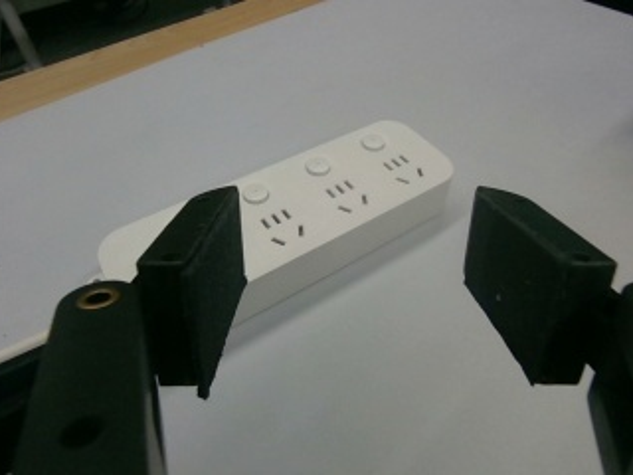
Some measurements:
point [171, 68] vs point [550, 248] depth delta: 31.5 cm
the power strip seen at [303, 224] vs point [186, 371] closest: point [186, 371]
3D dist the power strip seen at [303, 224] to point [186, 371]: 15.4 cm
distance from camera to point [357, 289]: 24.1 cm
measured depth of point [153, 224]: 23.0 cm
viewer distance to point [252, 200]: 23.9 cm
